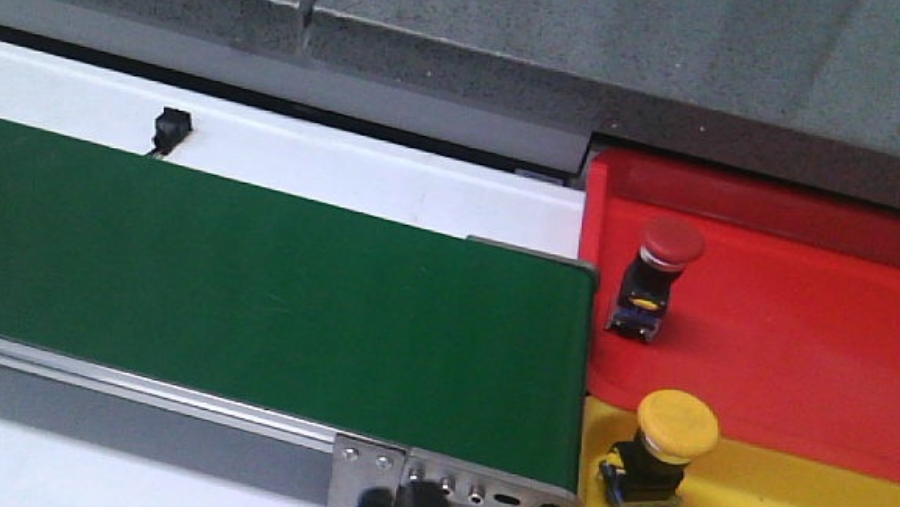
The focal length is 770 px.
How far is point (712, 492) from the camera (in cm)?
42.7
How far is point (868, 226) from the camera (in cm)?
56.1
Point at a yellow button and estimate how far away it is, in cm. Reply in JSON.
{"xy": [679, 428], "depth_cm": 35.8}
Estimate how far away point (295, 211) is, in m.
0.44
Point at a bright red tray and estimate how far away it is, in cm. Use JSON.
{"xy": [780, 331], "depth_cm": 51.8}
